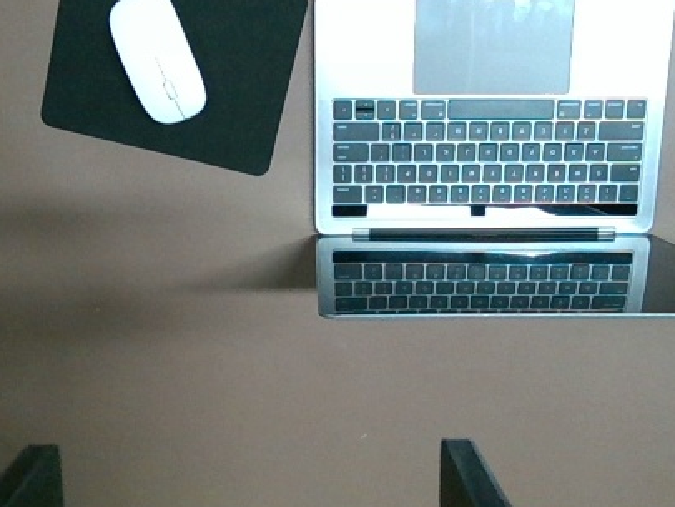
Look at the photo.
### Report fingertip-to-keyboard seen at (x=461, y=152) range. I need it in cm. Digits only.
44.0

